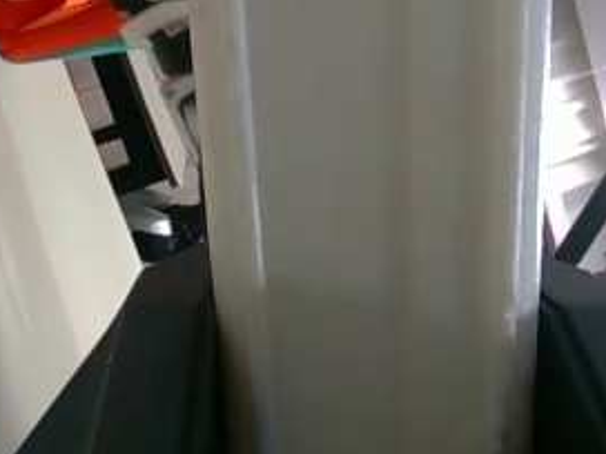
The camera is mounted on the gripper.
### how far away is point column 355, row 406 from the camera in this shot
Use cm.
7.4 cm

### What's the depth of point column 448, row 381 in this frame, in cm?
7.3 cm

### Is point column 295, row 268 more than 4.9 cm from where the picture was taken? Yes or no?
yes

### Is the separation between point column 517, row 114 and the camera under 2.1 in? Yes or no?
no

